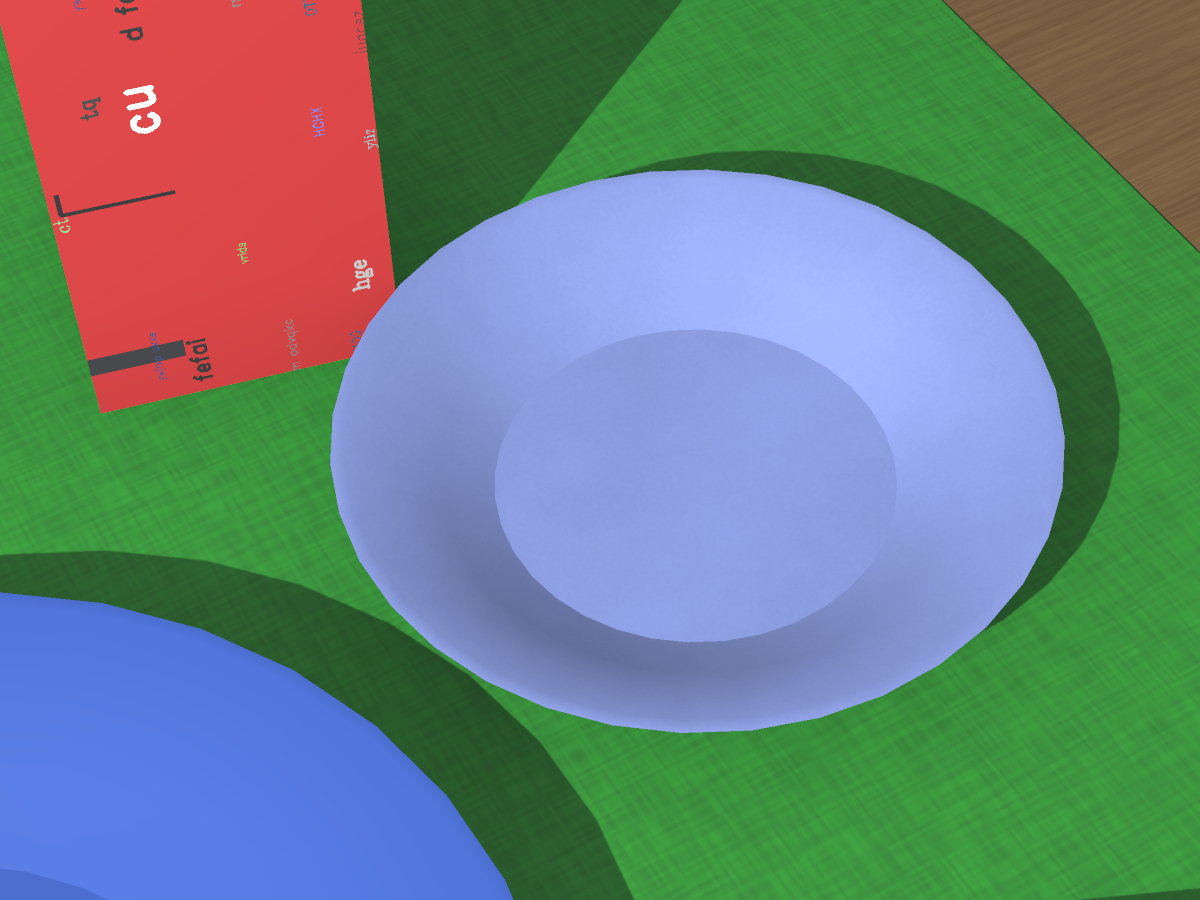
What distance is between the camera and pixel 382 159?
0.664 meters

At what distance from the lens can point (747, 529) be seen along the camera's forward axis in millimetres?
581

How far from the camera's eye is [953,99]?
67.3cm

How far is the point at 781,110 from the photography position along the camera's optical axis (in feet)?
2.205

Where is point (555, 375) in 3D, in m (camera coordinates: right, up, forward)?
(-0.010, 0.017, 0.611)

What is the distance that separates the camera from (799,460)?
23.34 inches

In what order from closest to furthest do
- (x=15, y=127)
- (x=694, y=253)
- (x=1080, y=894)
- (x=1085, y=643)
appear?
(x=1080, y=894)
(x=1085, y=643)
(x=694, y=253)
(x=15, y=127)

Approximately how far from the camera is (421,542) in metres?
0.567

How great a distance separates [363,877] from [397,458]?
4.18 inches

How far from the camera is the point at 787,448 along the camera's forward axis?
0.595 m

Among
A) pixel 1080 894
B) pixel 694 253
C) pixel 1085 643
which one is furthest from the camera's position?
pixel 694 253

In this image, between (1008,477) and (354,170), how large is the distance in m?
0.158

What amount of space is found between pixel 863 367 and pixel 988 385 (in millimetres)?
32

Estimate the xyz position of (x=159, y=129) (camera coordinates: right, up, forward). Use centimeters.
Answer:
(-9.2, 6.7, 55.1)

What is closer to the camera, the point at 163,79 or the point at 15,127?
the point at 163,79

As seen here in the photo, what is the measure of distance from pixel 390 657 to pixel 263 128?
0.382 feet

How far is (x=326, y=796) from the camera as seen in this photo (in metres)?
0.523

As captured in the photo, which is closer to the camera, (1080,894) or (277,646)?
(1080,894)

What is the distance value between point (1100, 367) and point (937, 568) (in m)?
0.082

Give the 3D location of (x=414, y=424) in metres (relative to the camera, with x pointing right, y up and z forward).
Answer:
(-0.042, 0.006, 0.589)

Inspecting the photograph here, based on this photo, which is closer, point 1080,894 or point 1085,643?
point 1080,894

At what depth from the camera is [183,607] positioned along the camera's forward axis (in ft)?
1.888

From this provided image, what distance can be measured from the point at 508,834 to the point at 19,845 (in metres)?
0.099
